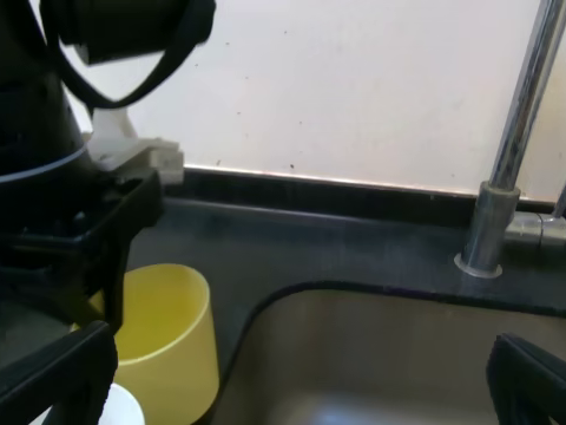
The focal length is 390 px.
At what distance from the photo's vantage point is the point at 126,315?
0.245 meters

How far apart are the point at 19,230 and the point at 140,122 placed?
0.405 m

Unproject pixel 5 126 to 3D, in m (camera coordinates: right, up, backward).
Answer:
(-0.109, 0.034, -0.158)

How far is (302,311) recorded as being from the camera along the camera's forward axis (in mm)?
351

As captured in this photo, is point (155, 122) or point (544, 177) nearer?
point (544, 177)

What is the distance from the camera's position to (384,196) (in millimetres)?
482

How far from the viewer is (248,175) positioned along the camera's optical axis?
51.7cm

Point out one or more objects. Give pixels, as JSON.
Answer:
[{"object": "yellow cup", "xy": [169, 337]}]

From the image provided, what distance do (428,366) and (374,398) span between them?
56 mm

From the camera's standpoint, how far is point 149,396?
0.222 m

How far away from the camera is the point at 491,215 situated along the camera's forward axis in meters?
0.358

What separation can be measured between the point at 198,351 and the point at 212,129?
0.357 metres

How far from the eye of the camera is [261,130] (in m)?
0.512

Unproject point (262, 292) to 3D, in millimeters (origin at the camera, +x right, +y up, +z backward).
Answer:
(-19, -75, -364)

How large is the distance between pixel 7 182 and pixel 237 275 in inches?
9.66

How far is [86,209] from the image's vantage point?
185 millimetres

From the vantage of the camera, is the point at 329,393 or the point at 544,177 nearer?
the point at 329,393
